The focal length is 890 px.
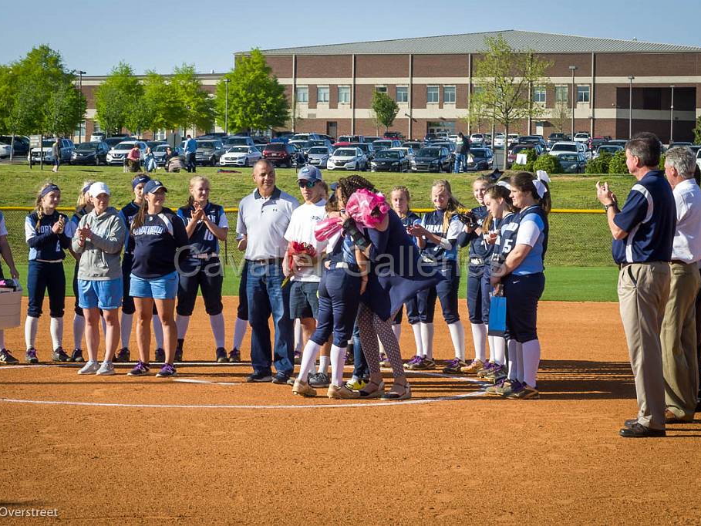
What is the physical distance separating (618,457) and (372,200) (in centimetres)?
298

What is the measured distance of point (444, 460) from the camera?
20.9ft

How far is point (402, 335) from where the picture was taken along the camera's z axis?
43.6ft

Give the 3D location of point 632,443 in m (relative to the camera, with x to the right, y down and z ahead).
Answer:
(2.15, 1.38, 6.81)

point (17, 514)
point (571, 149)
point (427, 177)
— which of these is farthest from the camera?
point (571, 149)

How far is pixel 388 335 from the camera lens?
329 inches

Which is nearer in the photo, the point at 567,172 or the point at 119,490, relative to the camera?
the point at 119,490

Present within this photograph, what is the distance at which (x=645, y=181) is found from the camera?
6916 mm

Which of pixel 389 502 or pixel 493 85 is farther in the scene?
pixel 493 85

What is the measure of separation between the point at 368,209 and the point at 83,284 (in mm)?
3446

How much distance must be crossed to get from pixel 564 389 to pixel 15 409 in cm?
533

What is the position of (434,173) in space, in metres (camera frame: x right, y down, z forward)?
(4.08, -4.36, 43.23)

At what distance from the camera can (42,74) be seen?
67375 mm

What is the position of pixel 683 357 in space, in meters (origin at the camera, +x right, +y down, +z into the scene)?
(2.79, 0.79, 7.48)

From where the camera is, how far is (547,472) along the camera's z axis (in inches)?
239

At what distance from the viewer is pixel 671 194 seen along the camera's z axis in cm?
696

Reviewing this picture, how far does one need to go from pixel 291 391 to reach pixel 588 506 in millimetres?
4035

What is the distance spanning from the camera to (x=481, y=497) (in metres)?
5.54

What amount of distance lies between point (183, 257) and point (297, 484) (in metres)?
5.08

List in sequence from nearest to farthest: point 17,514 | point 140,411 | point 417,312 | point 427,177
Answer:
point 17,514
point 140,411
point 417,312
point 427,177

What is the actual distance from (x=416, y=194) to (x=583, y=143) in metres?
31.5

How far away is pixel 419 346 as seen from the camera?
10.7 meters

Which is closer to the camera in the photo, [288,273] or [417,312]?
[288,273]
